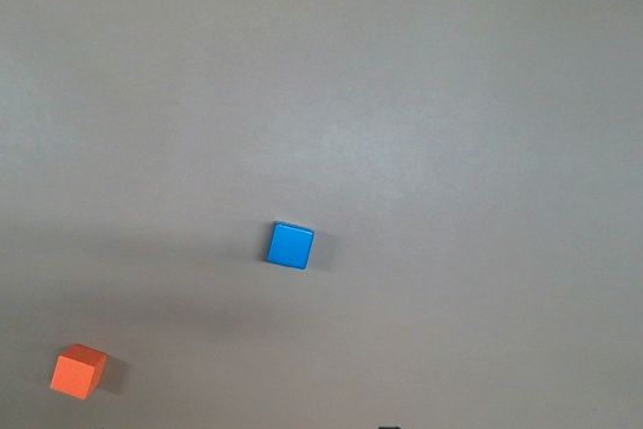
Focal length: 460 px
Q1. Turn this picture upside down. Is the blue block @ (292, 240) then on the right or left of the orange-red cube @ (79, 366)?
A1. left

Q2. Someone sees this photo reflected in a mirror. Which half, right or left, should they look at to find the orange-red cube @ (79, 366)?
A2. right

